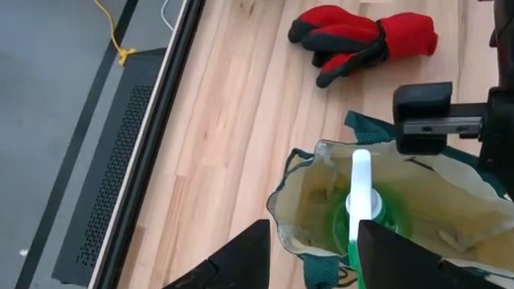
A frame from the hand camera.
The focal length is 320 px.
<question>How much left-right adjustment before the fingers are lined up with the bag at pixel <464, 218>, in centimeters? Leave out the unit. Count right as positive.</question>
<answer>12.9</answer>
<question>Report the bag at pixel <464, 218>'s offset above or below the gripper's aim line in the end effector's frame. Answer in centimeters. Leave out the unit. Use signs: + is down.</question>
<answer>5.8</answer>
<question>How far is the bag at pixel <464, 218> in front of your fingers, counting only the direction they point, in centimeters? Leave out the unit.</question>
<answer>13.0</answer>
